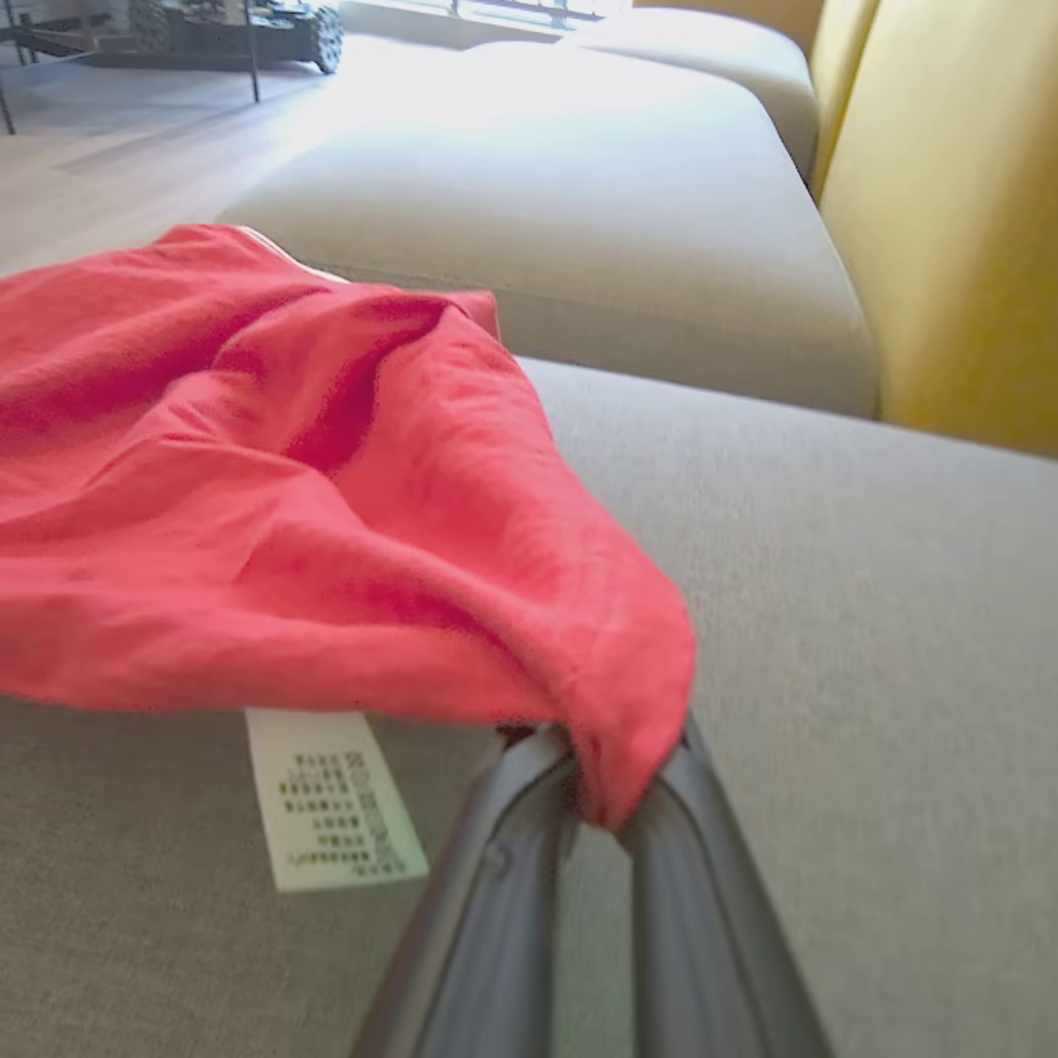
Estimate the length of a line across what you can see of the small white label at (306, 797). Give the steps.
Actual size ~ 3.3 cm
Edges: (259, 806), (392, 783)
Apparent size = sqrt((392 - 259)**2 + (806 - 783)**2) = 135 px
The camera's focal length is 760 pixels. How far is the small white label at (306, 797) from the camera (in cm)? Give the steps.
Distance = focal length * actual size / apparent size = 760 * 3.3 / 135 = 18.6 cm
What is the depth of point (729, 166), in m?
0.835
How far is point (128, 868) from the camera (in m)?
0.166
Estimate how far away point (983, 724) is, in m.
0.230
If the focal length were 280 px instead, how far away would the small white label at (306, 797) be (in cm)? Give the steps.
Distance = focal length * actual size / apparent size = 280 * 3.3 / 135 = 6.8 cm
